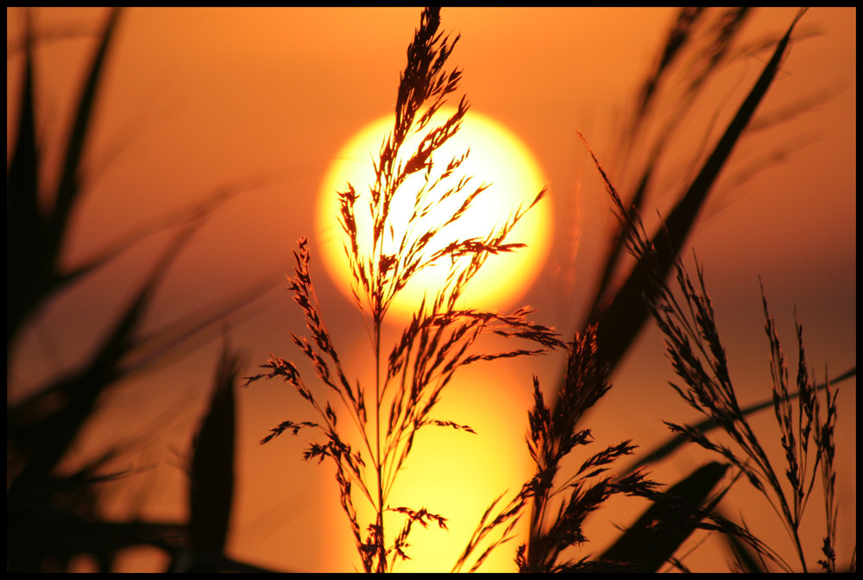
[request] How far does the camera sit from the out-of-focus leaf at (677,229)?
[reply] 47.3 centimetres
